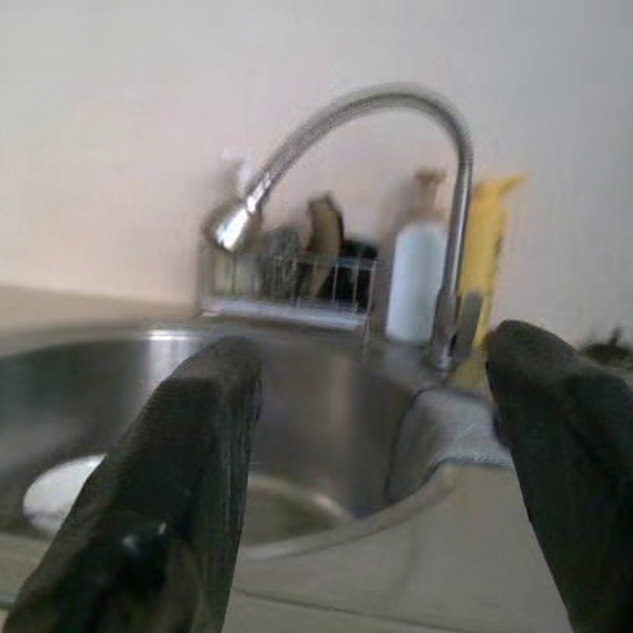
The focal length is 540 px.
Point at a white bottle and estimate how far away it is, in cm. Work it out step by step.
Position in the image: (422, 240)
Endpoints: (408, 342), (430, 171)
Span in pixels = sqrt((430 - 408)^2 + (342 - 171)^2) = 172 px
True span ≈ 18.9 cm
Distance from the camera = focal length * true span / span in pixels = 540 * 18.9 / 172 = 59.3 cm
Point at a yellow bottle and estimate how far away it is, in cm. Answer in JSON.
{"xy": [485, 227], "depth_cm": 54.7}
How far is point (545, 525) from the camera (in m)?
0.079
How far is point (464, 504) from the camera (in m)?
0.282
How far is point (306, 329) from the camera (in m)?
0.592
